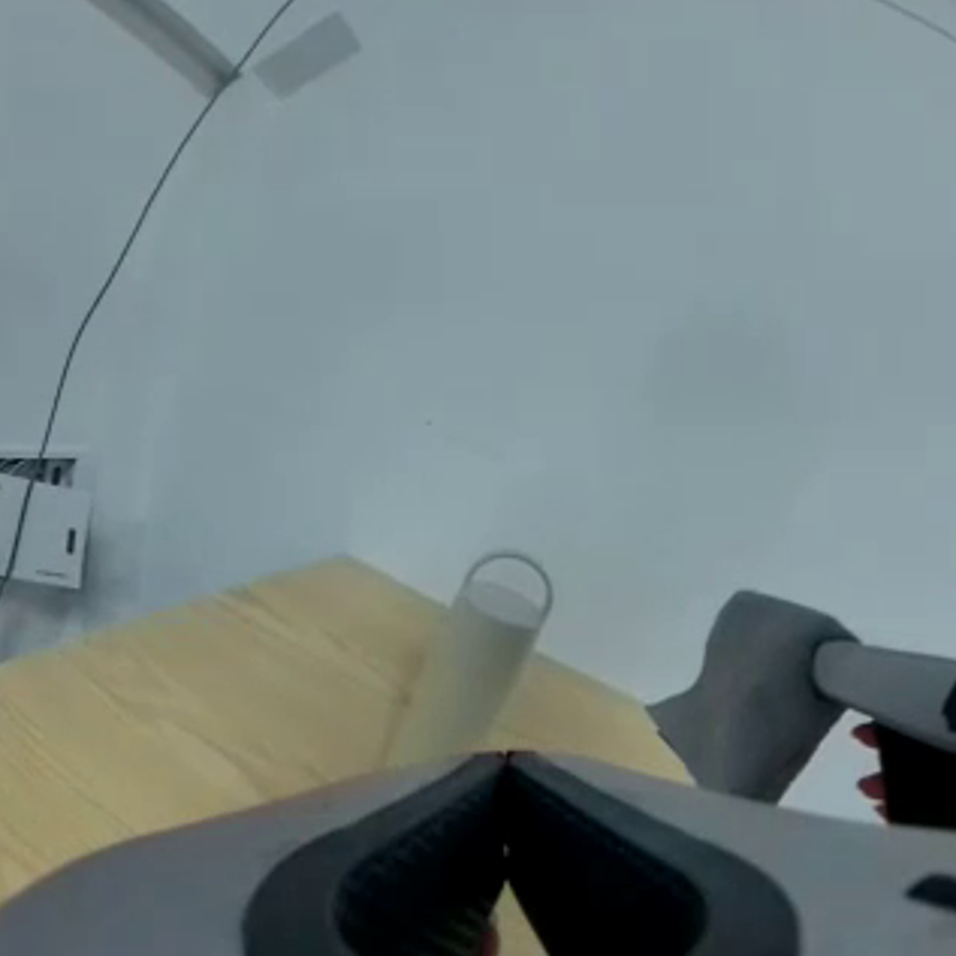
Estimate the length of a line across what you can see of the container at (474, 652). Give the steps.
Physical span: about 5.0 cm
Edges: (439, 651), (513, 684)
Apparent span = sqrt((513 - 439)^2 + (684 - 651)^2) = 81 px
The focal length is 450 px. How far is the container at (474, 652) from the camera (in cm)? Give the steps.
Depth = focal length * physical span / apparent span = 450 * 5.0 / 81 = 27.8 cm
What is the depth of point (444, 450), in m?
0.669
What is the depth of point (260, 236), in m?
0.704
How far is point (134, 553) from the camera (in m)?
0.827
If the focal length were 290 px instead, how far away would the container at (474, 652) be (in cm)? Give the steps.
Depth = focal length * physical span / apparent span = 290 * 5.0 / 81 = 17.9 cm
